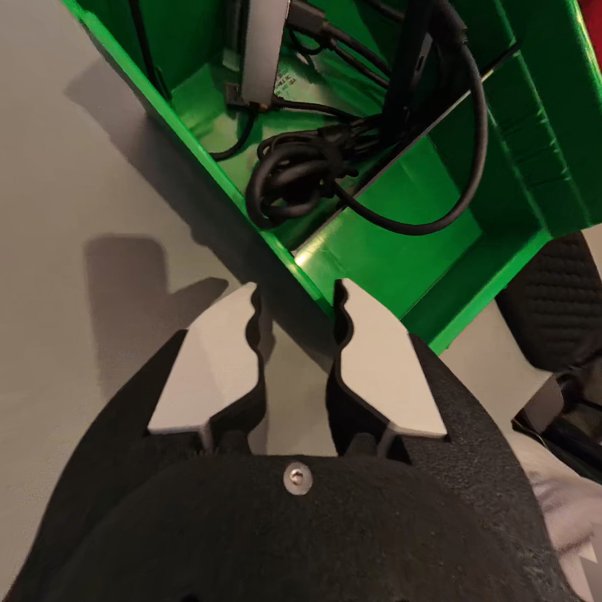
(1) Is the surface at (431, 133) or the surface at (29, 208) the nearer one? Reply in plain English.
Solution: The nearer one is the surface at (29, 208).
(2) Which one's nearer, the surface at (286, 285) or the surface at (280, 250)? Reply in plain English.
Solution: Pretty sure it's the surface at (280, 250).
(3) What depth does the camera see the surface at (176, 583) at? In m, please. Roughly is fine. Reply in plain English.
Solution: It's roughly 0.04 meters from the lens.
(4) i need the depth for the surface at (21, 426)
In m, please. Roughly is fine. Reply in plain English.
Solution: Its depth is about 0.18 meters.
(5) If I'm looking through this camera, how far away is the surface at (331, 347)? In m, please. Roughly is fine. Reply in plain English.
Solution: Estimated at 0.24 meters.
